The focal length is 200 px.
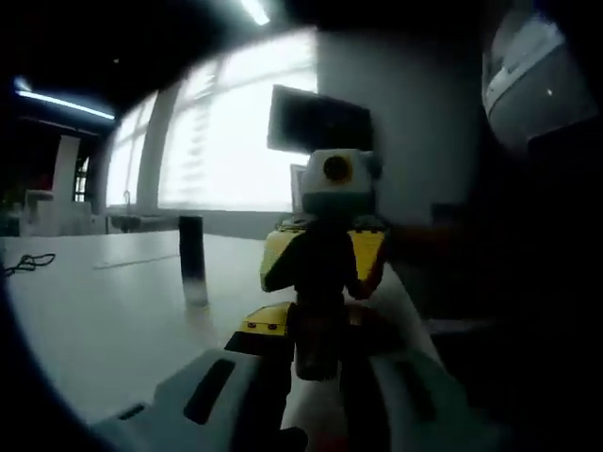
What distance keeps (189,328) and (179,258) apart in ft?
1.21

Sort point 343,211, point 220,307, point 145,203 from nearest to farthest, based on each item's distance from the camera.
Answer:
point 343,211
point 220,307
point 145,203

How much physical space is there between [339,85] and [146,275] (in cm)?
153.7

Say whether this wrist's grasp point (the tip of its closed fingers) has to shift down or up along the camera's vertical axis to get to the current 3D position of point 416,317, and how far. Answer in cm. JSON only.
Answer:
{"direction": "down", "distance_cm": 7.8}

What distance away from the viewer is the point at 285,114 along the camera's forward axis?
0.87 m

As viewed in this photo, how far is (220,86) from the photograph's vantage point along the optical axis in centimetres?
156.4

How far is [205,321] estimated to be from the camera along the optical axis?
190 millimetres

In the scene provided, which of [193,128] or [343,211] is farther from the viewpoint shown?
[193,128]

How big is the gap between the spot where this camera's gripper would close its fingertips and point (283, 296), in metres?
0.19

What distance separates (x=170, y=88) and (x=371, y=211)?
3.13 metres

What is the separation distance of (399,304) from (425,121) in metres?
1.28

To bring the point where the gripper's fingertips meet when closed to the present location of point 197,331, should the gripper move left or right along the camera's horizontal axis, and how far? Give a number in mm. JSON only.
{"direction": "left", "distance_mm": 116}

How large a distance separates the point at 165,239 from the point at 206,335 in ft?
2.42

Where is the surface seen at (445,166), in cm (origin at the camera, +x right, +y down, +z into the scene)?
(86.6, -32.8, 101.7)

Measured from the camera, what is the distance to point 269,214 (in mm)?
1363

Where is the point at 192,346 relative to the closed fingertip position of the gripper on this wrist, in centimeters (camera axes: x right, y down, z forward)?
(-10.8, 7.2, 1.4)

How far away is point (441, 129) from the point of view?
1.02 m

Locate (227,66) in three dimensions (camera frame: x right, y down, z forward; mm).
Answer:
(-866, -1630, 1559)

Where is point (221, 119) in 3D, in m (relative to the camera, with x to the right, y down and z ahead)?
(-0.776, -0.891, 1.524)

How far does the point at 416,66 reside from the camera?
1045mm

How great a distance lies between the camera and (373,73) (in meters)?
1.15

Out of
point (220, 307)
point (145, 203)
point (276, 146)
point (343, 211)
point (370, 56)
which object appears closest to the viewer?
point (343, 211)

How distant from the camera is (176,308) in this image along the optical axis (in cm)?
20.4

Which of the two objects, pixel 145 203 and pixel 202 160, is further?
pixel 145 203

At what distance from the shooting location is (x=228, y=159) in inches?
58.35

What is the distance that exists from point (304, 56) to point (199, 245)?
5.923 ft

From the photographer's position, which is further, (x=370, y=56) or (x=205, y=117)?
(x=205, y=117)
